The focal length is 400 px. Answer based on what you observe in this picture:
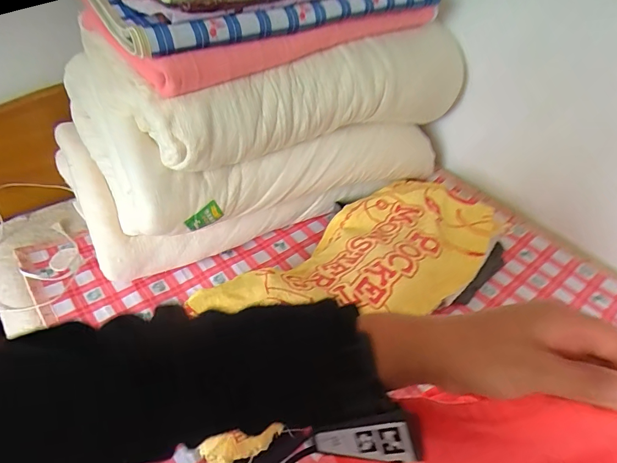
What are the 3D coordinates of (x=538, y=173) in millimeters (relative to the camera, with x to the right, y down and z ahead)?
(724, -183, 1262)

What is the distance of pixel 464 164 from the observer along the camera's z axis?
48.88 inches

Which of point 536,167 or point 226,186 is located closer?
point 226,186

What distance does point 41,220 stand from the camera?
1.184 m

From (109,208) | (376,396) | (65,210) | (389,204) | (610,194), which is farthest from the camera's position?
(610,194)

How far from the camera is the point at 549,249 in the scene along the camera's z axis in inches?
44.21

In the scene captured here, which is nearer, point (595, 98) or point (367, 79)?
point (367, 79)

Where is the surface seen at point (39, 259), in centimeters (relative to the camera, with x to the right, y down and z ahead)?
(-71.7, 7.4, 106.7)

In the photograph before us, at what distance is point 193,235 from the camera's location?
93.8 centimetres

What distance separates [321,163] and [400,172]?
314mm

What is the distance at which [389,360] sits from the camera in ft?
0.822

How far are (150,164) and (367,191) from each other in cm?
60.5

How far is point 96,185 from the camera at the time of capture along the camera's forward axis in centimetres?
97.1

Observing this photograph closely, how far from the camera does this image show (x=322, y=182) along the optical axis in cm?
100.5

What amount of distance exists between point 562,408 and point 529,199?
1367 mm

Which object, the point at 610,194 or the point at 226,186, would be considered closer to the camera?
the point at 226,186

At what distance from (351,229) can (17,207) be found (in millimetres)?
996

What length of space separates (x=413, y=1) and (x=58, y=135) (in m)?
0.978

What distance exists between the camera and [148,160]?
0.828 meters

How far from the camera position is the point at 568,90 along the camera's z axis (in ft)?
3.450

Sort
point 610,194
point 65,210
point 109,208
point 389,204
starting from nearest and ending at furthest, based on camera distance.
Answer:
point 109,208 < point 389,204 < point 65,210 < point 610,194

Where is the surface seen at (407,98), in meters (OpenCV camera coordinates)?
(0.249, -0.334, 1.003)

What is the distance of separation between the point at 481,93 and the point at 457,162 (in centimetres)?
21.8
